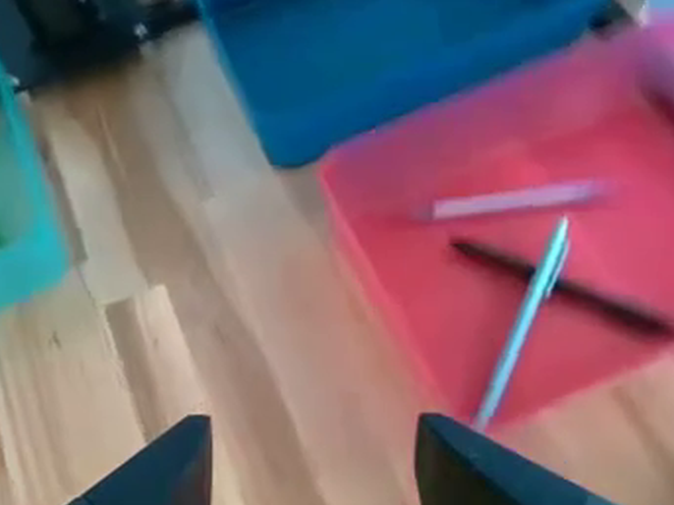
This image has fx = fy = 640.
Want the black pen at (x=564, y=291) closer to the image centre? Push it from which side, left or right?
right
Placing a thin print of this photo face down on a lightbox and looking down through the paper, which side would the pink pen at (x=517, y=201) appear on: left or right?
left
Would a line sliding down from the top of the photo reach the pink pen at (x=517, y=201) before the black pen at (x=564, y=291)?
yes
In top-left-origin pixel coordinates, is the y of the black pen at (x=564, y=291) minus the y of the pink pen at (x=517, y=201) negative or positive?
positive
